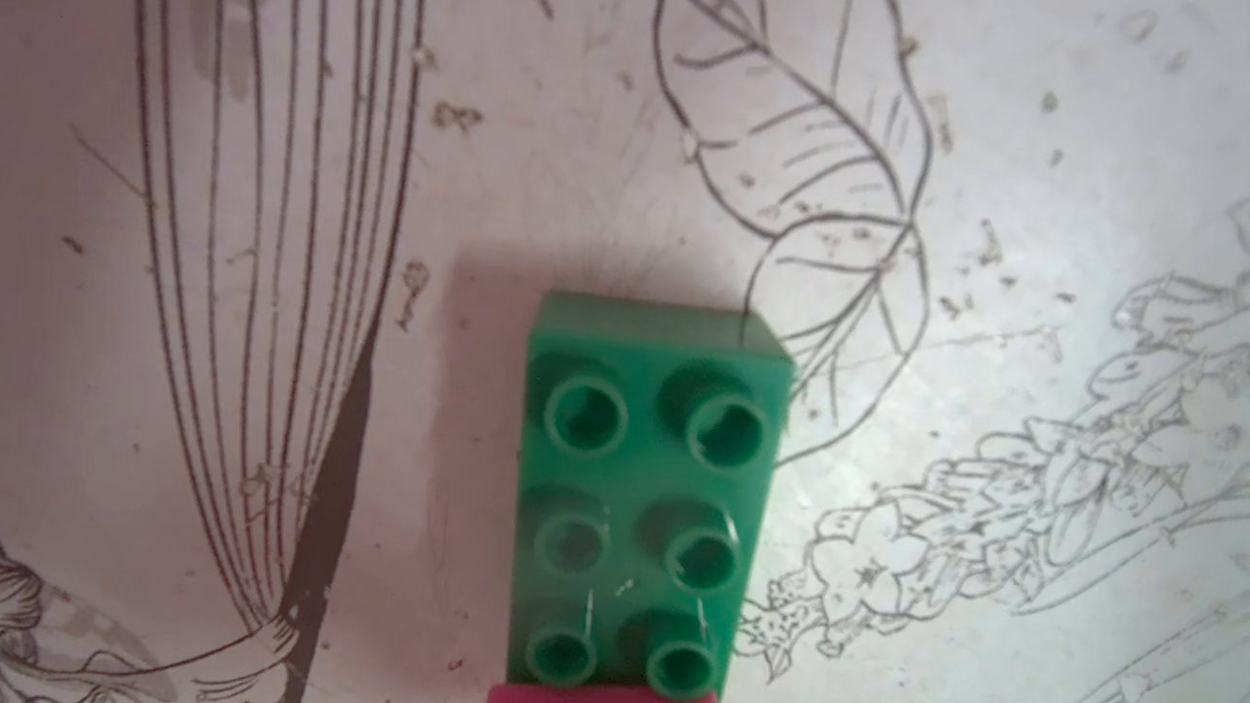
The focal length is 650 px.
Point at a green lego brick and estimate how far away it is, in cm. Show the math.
Location: (654, 387)
Edges: (519, 484), (763, 511)
Apparent size = √((763 − 519)² + (511 − 484)²) = 245 px
Actual size ≈ 3.1 cm
Depth = focal length × actual size ÷ apparent size = 650 × 3.1 ÷ 245 = 8.2 cm
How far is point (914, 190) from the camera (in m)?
0.085
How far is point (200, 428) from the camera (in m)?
0.101
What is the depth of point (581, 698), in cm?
8.8
